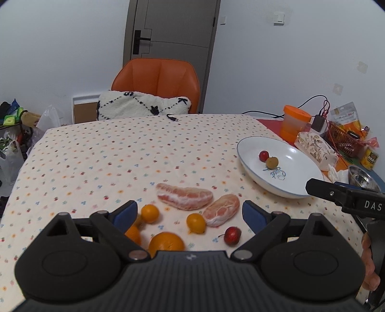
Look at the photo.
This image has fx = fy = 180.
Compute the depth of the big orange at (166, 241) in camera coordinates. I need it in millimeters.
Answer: Roughly 174 millimeters
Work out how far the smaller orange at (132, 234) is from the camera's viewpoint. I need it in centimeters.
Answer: Roughly 17.2 centimeters
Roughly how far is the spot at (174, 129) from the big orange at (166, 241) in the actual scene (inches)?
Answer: Roughly 13.3 inches
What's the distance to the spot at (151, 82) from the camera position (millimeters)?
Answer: Roughly 899 millimeters
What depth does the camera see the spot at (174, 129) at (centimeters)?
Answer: Roughly 46.8 centimeters
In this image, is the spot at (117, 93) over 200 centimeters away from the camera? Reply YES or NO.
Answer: NO
